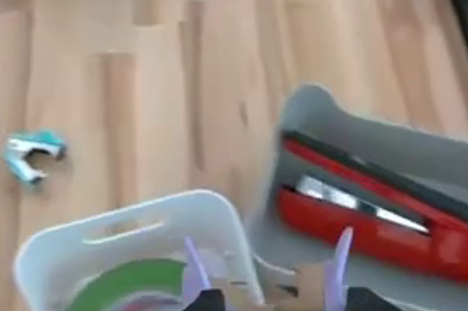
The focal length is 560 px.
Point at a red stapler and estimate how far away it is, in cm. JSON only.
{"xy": [420, 231], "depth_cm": 37.9}
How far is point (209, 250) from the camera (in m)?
0.40
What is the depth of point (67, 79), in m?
0.49
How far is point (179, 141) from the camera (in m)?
0.46
